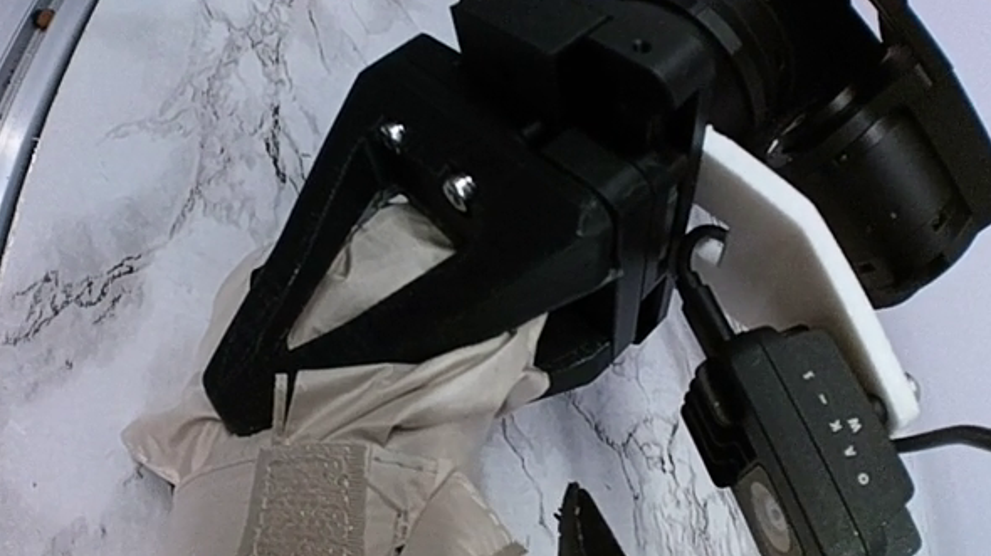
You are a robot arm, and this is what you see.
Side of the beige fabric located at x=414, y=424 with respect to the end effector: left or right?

Easy: left.

